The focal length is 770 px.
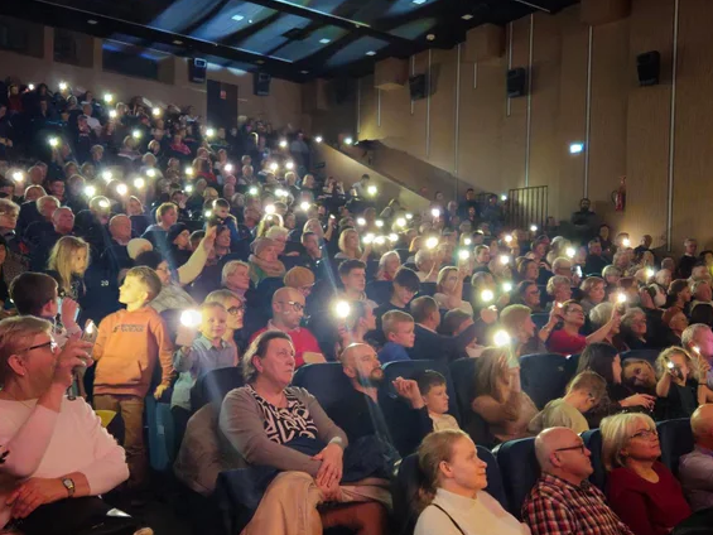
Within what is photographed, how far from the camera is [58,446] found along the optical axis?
210cm

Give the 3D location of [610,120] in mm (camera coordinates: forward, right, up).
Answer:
(12109, 3857, 2221)

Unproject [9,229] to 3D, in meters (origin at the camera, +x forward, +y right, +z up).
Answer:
(3.96, -1.82, 0.20)

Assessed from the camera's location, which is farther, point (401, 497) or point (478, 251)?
point (478, 251)

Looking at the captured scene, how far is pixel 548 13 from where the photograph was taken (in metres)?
13.1

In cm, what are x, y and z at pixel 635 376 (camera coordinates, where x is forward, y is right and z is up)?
(418, 150, -59)

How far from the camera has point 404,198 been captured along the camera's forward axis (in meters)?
15.4

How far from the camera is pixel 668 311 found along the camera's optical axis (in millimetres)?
5700

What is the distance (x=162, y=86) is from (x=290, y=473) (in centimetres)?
1465

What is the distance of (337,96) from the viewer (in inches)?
713

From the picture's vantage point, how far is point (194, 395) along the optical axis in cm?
309

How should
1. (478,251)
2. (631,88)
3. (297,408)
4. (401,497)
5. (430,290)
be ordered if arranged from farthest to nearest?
(631,88) > (478,251) > (430,290) > (297,408) > (401,497)

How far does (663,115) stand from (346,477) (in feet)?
32.9

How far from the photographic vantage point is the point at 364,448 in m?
2.75

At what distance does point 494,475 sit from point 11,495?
4.99ft

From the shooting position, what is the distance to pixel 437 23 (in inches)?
547

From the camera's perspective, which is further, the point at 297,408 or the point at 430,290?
the point at 430,290

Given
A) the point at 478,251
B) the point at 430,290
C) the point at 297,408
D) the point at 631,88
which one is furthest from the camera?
the point at 631,88

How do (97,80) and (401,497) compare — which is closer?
(401,497)

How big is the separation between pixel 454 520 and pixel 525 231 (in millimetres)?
10447

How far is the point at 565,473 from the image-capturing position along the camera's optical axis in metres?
2.64

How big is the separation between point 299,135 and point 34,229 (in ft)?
38.3

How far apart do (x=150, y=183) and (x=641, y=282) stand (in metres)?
5.58
